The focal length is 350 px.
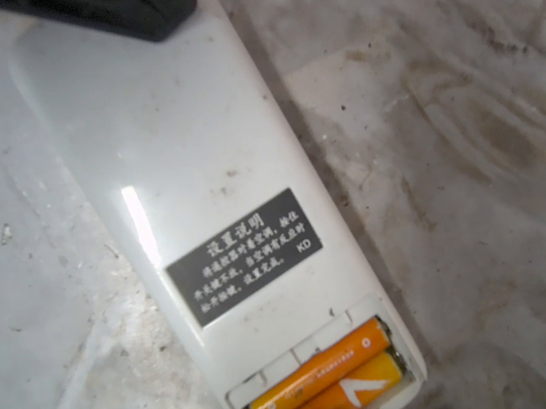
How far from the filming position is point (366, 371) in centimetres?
9.1

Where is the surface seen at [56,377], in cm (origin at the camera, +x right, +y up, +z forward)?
(-6.4, -4.9, 11.0)

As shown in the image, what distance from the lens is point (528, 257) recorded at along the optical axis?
0.351ft

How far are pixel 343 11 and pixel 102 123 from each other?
2.95 inches

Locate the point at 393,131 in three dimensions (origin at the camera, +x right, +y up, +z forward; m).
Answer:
(0.038, 0.021, 0.109)

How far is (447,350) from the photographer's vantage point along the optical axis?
0.350ft

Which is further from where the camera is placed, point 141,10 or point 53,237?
point 53,237

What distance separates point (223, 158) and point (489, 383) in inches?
4.30

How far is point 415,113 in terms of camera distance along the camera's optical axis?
109 mm

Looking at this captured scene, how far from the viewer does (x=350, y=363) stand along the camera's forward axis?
3.55 inches

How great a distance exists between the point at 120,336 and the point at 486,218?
0.120 metres

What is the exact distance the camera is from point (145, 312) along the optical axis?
0.360 ft

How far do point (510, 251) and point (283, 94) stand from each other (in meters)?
0.088

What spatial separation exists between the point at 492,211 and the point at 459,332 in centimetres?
3.9

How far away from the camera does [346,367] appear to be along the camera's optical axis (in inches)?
3.54

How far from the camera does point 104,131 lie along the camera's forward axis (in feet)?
0.307

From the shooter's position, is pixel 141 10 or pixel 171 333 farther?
pixel 171 333

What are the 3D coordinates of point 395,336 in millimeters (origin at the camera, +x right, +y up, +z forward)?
(34, -35, 92)

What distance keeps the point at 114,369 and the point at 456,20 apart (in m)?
0.146

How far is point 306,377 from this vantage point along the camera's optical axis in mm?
90
